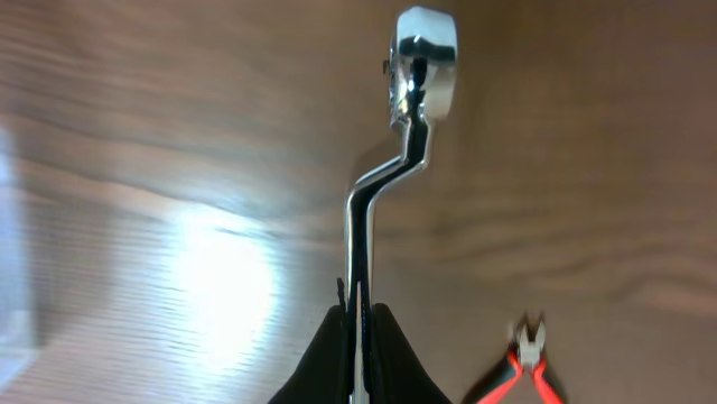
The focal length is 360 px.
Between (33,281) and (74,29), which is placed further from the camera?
(33,281)

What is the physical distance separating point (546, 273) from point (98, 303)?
29.5 cm

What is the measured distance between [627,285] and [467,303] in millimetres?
105

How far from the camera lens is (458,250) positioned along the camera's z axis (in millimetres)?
228

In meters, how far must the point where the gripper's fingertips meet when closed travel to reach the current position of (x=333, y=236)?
0.132

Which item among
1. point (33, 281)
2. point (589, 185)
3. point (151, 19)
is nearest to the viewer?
point (151, 19)

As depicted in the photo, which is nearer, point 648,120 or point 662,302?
point 648,120

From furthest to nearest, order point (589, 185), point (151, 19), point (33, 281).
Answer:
point (33, 281) > point (589, 185) > point (151, 19)

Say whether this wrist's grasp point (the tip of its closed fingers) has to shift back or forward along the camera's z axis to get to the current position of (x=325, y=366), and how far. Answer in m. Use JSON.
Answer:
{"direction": "back", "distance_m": 0.032}

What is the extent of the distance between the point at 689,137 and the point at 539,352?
157mm

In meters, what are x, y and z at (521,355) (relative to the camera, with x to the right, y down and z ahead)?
(0.111, 0.103, 0.240)

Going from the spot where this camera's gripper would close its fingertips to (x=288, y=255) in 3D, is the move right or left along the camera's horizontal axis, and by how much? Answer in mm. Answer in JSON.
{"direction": "left", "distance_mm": 42}

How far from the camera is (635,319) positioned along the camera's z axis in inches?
9.52

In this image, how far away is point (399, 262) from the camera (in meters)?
0.230

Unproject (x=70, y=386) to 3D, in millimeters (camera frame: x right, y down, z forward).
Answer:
(-206, 134, 260)

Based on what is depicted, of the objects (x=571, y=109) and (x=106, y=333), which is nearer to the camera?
(x=571, y=109)

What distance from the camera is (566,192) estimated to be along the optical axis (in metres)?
0.216

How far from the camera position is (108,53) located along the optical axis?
19.5 centimetres

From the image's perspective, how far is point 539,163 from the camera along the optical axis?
0.694 feet

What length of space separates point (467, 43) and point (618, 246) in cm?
15.8

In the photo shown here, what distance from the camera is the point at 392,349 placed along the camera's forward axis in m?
0.068

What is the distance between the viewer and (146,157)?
21.2 cm

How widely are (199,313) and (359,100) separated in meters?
0.173

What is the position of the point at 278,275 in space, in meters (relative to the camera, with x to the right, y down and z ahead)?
(-0.049, 0.048, 0.233)

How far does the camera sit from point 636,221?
222mm

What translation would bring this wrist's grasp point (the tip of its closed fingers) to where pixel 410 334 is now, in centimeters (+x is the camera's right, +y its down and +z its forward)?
(3.8, 5.6, 15.1)

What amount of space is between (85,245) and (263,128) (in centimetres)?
13.9
